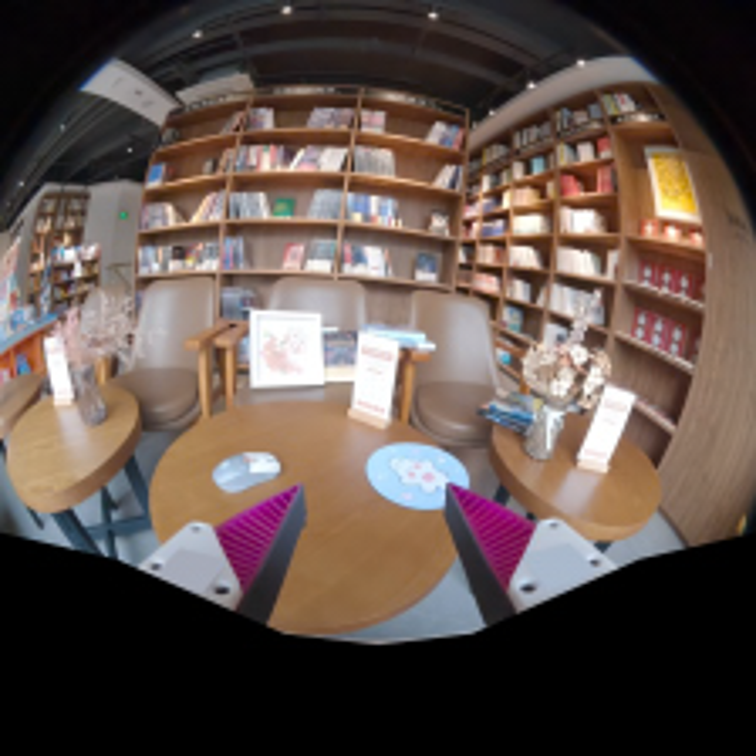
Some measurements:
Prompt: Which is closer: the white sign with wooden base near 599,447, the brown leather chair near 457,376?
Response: The white sign with wooden base

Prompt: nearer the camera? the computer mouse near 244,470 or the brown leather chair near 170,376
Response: The computer mouse

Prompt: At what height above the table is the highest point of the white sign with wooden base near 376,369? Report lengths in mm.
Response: 195 millimeters

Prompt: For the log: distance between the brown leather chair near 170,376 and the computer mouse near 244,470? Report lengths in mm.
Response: 880 millimeters

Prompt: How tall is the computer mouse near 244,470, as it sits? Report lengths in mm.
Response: 38 millimeters

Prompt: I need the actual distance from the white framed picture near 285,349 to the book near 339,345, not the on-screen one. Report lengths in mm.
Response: 229 millimeters

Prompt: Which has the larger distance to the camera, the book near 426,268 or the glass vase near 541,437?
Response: The book

